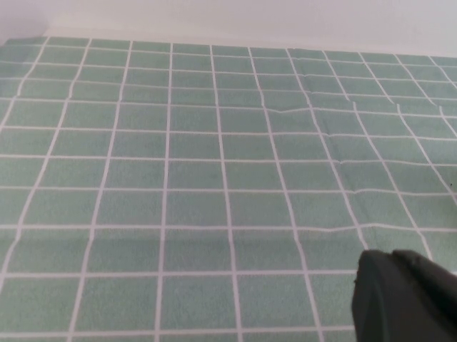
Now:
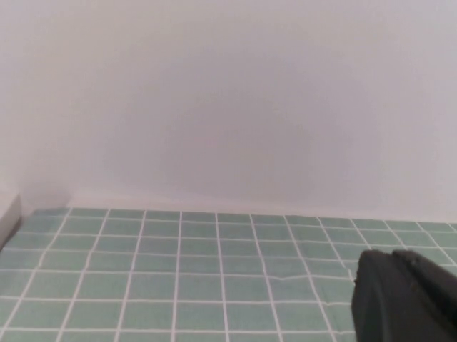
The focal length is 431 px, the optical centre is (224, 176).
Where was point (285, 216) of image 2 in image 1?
[287, 50]
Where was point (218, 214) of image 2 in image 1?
[213, 47]
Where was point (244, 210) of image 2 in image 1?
[242, 42]
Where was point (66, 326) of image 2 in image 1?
[52, 153]
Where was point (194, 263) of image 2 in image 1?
[187, 95]
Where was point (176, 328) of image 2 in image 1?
[170, 156]
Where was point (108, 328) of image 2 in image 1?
[98, 156]
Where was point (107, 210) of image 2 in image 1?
[89, 40]
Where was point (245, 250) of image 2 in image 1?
[243, 83]
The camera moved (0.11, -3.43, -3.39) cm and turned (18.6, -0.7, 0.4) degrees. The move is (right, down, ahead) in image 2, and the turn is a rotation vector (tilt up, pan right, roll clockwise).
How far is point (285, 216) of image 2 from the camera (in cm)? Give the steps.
Same point in image 1: (287, 50)
Lens distortion: small
With the camera's turn undone = (287, 50) rotated by (-18.6, 0.7, -0.4) degrees = (289, 193)
Disparity in y = 193 - 216 = -23 px
Pixels from centre = 193 - 176 = 17 px
Depth = (focal length × move down - pixels from centre × move ahead) / disparity = (431 × (-3.43) - 17 × (-3.39)) / (-23) = (-1478.33 - (-57.63)) / (-23) = -1420.7 / (-23) = 61.8 cm
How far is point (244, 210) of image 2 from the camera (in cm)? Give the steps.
Same point in image 1: (242, 42)
Lens distortion: small
With the camera's turn undone = (242, 42) rotated by (-18.6, 0.7, -0.4) degrees = (246, 186)
Disparity in y = 186 - 210 = -24 px
Pixels from centre = 186 - 176 = 10 px
Depth = (focal length × move down - pixels from centre × move ahead) / disparity = (431 × (-3.43) - 10 × (-3.39)) / (-24) = (-1478.33 - (-33.9)) / (-24) = -1444.43 / (-24) = 60.2 cm
